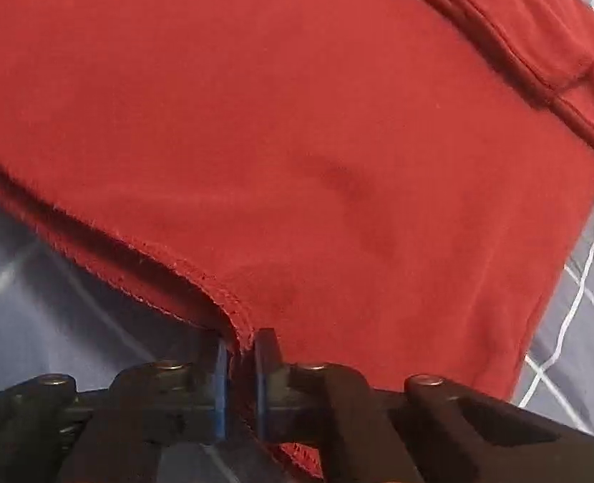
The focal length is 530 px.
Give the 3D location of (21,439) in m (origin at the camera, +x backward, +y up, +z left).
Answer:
(-0.066, -0.029, 0.039)

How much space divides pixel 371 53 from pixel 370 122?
5.4cm

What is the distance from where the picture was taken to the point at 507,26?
344 millimetres

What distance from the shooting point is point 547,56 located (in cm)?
34.0

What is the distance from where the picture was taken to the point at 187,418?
0.299ft

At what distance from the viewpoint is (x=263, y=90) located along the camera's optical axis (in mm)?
256

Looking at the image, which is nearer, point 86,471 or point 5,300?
point 86,471

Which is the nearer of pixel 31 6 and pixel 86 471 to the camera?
pixel 86 471

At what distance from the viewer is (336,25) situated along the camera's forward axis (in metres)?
0.30

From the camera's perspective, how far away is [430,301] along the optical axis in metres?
0.24

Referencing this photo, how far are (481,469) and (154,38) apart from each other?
0.25m

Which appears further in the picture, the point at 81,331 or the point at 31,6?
the point at 31,6

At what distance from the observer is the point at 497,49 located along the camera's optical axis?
33.4 cm

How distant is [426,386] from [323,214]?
15.2cm

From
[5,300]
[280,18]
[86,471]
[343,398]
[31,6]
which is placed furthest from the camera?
[280,18]

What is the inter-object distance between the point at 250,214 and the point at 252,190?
1.2 centimetres

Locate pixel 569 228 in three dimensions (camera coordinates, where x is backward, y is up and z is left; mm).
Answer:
(-294, 6, -165)

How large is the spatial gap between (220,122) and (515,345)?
0.17 meters

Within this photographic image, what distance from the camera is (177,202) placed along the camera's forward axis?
217 millimetres

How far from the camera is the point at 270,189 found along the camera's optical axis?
9.29 inches

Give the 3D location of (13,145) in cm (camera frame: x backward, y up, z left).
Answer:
(-20.4, 4.0, 12.1)

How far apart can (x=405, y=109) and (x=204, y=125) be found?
0.11 meters

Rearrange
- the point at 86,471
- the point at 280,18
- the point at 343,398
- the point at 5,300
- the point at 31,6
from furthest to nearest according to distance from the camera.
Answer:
the point at 280,18 > the point at 31,6 > the point at 5,300 > the point at 343,398 > the point at 86,471
